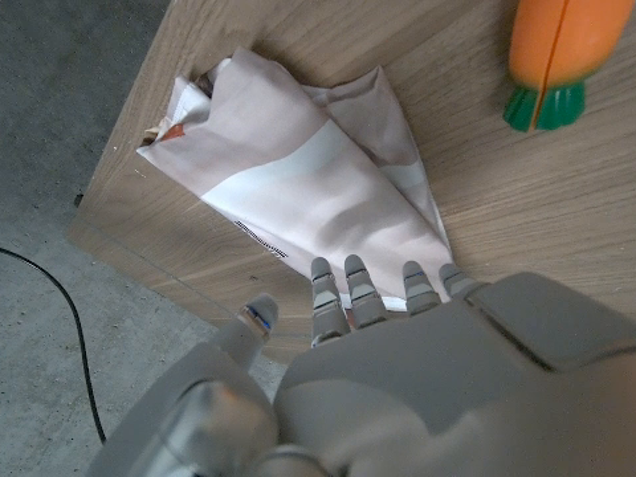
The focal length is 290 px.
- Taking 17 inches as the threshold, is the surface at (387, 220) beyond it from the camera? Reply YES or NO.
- NO.
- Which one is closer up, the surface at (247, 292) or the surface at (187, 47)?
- Pretty sure it's the surface at (187, 47).
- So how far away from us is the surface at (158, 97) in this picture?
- 10.5 inches, roughly.
